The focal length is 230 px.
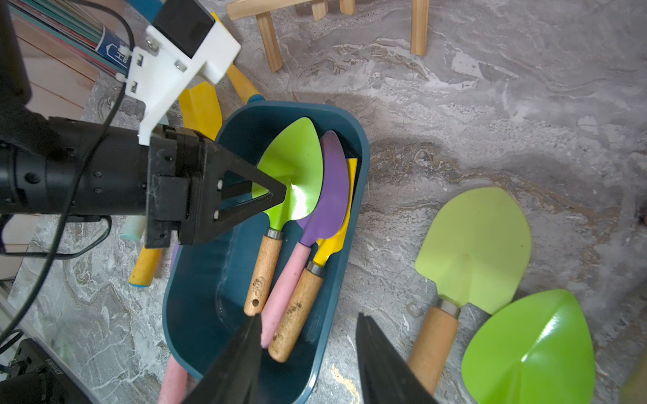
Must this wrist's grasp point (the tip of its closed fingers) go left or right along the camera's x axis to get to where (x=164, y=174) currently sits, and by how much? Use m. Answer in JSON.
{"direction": "left", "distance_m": 0.086}

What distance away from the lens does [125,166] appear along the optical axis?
0.138m

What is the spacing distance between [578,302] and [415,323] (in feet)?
0.362

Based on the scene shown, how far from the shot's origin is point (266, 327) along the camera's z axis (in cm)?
21.2

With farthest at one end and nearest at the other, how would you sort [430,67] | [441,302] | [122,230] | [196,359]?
[122,230] → [430,67] → [196,359] → [441,302]

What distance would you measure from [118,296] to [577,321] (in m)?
0.510

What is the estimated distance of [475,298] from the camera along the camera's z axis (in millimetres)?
189

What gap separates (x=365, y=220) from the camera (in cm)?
23.8

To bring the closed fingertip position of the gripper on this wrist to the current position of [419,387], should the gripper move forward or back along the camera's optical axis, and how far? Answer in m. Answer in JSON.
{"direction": "back", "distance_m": 0.036}

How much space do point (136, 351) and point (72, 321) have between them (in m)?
0.156

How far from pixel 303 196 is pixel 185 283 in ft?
0.516

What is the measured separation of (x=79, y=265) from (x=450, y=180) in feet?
1.851

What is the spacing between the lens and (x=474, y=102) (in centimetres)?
22.3

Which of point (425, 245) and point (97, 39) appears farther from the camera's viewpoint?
point (97, 39)

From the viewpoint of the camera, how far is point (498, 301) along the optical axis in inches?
7.14

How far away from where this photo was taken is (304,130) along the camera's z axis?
21.9 cm

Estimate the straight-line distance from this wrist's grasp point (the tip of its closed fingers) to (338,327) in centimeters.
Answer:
15.0

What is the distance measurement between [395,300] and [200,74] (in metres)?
0.238

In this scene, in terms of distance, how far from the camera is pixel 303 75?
0.986 feet

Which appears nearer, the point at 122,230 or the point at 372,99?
the point at 372,99

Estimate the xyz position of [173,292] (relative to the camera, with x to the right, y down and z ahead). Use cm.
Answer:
(-14.0, 9.0, 23.3)

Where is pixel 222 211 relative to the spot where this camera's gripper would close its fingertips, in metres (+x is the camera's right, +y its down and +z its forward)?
(-0.067, -0.042, 0.077)

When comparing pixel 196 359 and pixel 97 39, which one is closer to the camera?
pixel 196 359

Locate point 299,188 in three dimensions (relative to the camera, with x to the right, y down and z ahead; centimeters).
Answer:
(-1.0, -0.9, 21.9)

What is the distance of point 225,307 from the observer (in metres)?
0.265

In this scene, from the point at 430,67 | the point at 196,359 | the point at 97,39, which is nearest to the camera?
the point at 196,359

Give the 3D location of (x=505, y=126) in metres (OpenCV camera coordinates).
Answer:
(0.182, -0.063, 0.210)
